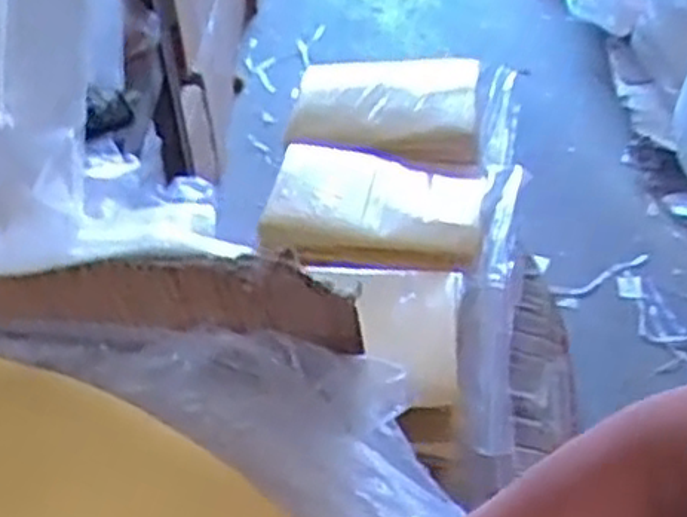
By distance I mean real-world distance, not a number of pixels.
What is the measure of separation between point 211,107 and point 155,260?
99.3cm

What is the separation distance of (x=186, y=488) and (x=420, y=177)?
48.0cm

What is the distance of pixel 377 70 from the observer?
1068 millimetres

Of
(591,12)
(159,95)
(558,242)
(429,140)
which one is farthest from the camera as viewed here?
(591,12)

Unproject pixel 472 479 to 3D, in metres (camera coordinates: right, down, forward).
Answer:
(0.102, 0.174, 0.746)

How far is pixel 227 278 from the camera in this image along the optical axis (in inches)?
21.09

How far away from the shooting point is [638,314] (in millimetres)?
1298

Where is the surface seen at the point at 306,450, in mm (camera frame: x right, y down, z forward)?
(-22, 114, 558)

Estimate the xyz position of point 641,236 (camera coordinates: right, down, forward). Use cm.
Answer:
(45.4, -3.3, 143.1)

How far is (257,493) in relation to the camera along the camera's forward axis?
510mm

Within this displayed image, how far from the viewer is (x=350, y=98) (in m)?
1.05

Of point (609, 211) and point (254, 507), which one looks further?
point (609, 211)

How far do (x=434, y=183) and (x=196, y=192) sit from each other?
234 millimetres

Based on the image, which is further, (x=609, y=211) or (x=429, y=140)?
(x=609, y=211)

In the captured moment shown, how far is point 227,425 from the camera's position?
56.3cm

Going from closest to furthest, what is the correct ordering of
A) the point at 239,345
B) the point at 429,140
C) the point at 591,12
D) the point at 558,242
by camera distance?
1. the point at 239,345
2. the point at 429,140
3. the point at 558,242
4. the point at 591,12

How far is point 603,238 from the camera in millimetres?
1418

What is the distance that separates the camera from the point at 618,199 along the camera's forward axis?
59.33 inches

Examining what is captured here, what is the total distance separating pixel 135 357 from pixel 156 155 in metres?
0.37

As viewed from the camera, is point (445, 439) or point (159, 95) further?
point (159, 95)

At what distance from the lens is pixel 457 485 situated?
76.1cm

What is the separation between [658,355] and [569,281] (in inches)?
6.96

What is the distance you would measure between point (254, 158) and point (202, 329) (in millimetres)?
990
